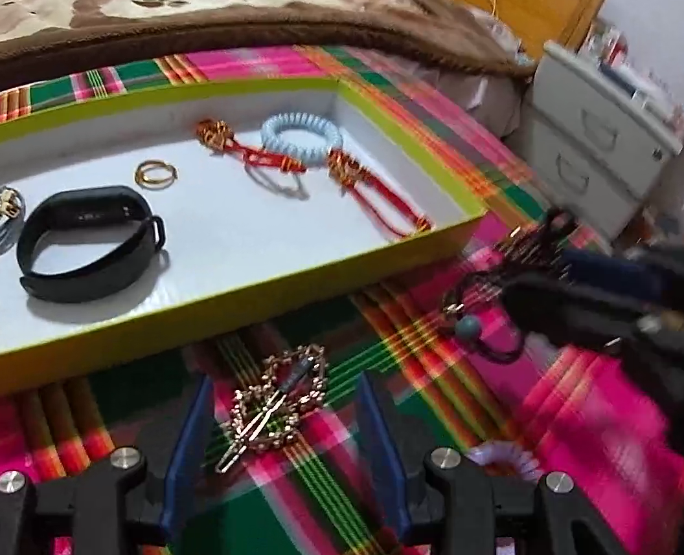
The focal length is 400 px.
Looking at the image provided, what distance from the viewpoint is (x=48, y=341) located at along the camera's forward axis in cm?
9.3

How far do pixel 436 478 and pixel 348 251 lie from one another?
133mm

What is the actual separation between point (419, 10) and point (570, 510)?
3.563ft

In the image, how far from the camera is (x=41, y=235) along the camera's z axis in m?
0.143

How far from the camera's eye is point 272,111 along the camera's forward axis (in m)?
0.248

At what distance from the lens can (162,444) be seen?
7.6cm

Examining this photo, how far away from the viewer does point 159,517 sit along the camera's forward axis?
5.9 cm

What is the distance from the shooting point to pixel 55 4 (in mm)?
549

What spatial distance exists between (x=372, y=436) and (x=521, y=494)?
4.1 cm

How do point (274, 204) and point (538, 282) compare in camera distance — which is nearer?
point (538, 282)

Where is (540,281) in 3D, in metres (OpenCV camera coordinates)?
(0.062, 0.001, 0.112)

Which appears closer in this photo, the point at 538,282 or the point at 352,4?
the point at 538,282

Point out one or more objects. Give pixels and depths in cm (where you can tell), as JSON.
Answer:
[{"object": "pale blue coil bracelet", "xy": [302, 136]}, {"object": "beaded hair clip", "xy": [279, 407], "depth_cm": 13.6}, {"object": "black fitness band", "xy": [88, 242]}, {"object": "shallow tray", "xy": [107, 352], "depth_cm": 11.5}, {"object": "red knotted cord", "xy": [247, 153]}]

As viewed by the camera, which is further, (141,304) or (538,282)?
(141,304)

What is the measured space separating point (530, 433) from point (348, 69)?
1.127 feet

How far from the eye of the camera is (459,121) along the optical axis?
34.5 centimetres

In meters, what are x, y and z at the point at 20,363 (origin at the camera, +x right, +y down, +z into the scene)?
(-0.099, 0.028, 0.092)

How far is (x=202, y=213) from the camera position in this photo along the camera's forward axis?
0.184 meters
